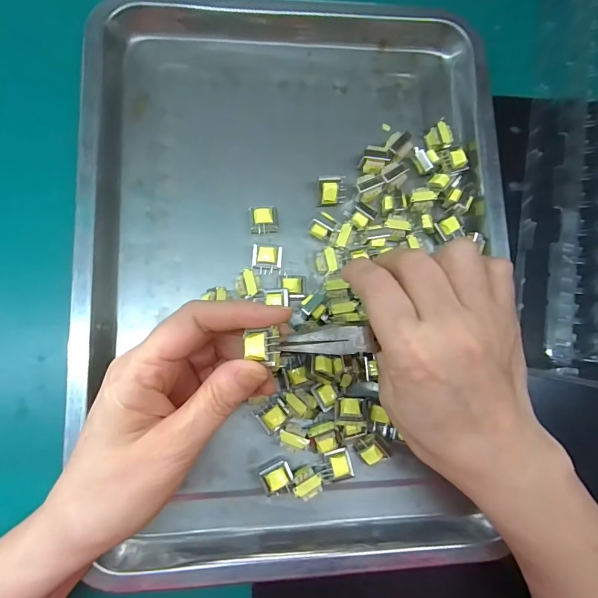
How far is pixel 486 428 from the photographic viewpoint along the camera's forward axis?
18.0 centimetres

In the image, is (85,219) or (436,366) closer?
(436,366)

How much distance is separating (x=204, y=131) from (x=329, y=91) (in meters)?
0.10

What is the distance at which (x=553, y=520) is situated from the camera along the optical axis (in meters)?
0.19

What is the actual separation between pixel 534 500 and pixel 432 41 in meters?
0.32

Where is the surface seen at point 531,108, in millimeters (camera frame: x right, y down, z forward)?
(188, -154, 315)

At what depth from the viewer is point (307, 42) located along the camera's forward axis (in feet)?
0.98

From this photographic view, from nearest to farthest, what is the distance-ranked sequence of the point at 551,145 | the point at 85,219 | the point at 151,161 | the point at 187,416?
the point at 187,416 < the point at 85,219 < the point at 151,161 < the point at 551,145

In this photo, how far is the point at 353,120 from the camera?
300 mm

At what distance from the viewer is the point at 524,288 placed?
0.29 meters

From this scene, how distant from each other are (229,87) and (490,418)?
0.28 meters

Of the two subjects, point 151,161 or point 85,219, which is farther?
point 151,161

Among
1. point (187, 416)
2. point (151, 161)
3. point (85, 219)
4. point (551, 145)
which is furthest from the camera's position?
point (551, 145)

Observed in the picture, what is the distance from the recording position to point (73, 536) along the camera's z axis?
0.15 m

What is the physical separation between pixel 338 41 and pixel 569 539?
0.35 metres

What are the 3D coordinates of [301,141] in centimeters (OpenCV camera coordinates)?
(0.2, -11.9, 29.2)

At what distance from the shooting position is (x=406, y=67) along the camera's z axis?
1.016 ft

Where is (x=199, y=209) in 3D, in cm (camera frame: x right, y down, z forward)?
(-7.2, -6.4, 27.7)

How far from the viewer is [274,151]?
0.948 feet

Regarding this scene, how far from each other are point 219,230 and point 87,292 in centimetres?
9.4

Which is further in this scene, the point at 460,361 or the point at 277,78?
the point at 277,78

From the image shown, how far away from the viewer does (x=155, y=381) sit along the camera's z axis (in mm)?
167

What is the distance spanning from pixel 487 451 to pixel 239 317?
132 mm
